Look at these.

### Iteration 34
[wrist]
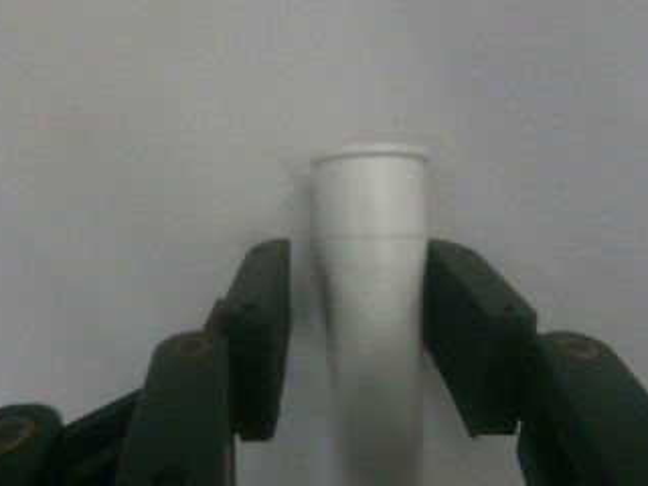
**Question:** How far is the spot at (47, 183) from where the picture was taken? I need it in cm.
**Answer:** Looks like 11.6 centimetres.


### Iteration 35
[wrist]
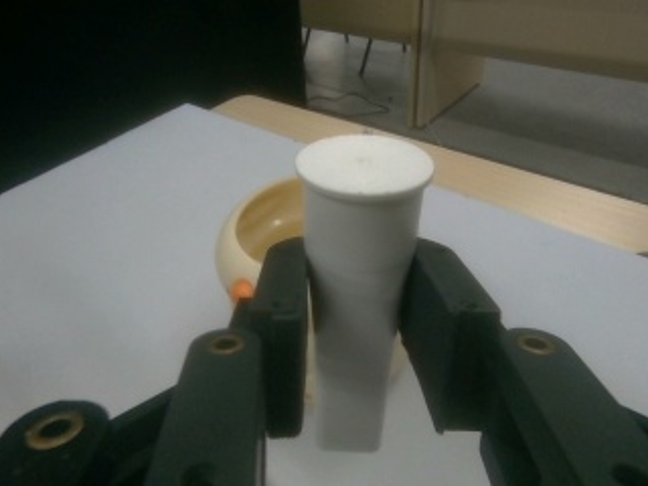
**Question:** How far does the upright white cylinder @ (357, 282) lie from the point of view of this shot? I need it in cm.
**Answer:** It's roughly 8.5 centimetres from the lens.

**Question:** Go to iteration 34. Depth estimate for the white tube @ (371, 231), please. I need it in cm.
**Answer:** I'd say 9.0 centimetres.

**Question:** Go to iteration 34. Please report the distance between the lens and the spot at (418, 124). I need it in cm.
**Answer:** 11.6 centimetres or so.


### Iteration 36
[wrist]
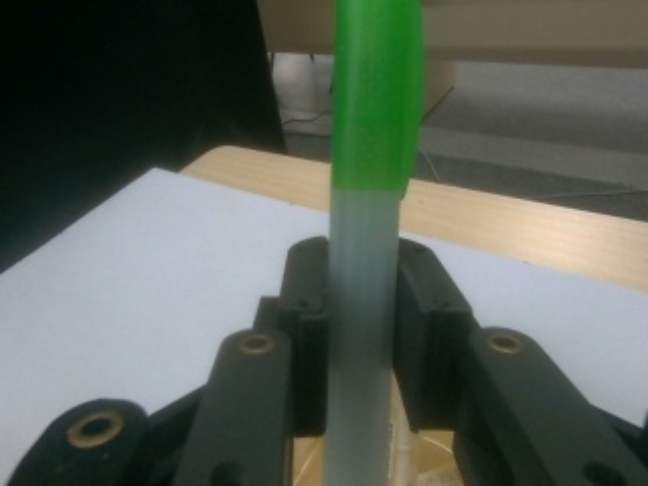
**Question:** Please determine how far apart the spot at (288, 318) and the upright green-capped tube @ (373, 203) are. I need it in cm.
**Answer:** My estimate is 2.6 centimetres.

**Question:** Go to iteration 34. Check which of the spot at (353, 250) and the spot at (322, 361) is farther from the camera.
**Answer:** The spot at (322, 361) is further away.

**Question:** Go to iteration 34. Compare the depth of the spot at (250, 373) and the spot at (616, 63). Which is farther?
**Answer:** The spot at (616, 63), by depth.

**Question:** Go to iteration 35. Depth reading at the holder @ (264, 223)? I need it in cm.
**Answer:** Approximately 25.0 centimetres.

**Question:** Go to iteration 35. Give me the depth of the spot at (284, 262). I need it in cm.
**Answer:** Estimated at 8.9 centimetres.

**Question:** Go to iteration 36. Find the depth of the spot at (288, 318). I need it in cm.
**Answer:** The camera is 7.2 centimetres from the spot at (288, 318).

